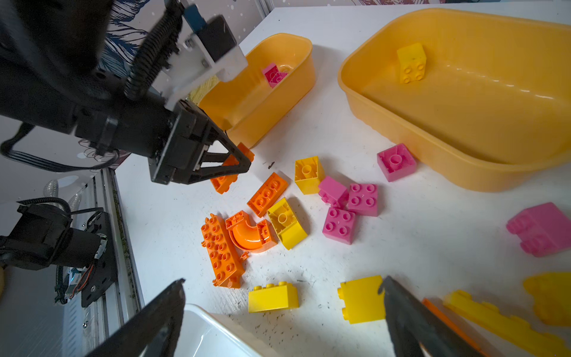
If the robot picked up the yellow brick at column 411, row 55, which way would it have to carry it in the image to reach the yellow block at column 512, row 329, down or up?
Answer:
down
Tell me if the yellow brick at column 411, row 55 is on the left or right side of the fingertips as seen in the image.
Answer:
right
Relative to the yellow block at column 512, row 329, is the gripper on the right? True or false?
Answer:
false
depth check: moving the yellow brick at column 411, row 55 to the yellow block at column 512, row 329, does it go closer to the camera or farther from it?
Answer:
closer
